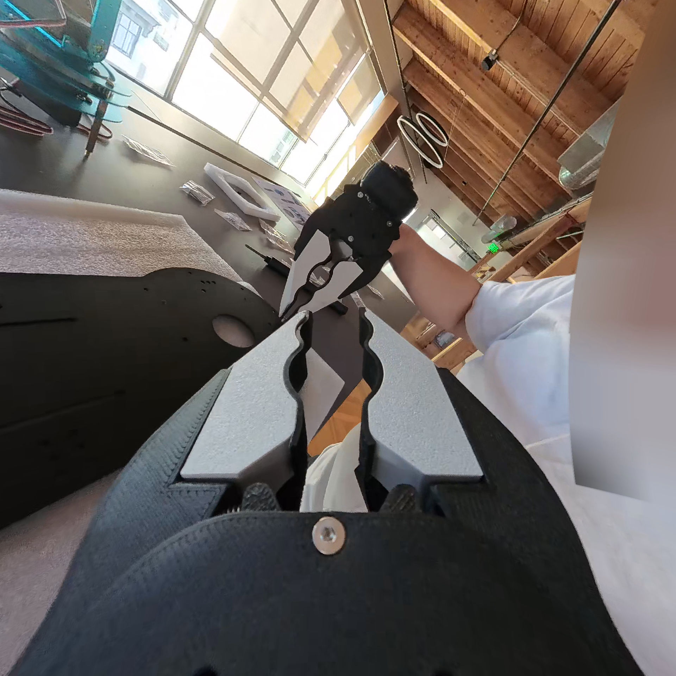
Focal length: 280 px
The estimated depth of the spot at pixel (x=187, y=188) from the camera is 0.409 meters.
Looking at the spot at pixel (x=458, y=74) and the spot at pixel (x=6, y=181), the camera sits closer to the spot at pixel (x=6, y=181).
From where the picture was taken, the spot at pixel (x=407, y=30) is about 4.315 meters away.
As far as I can tell, the spot at pixel (x=39, y=384) is 0.135 meters from the camera.
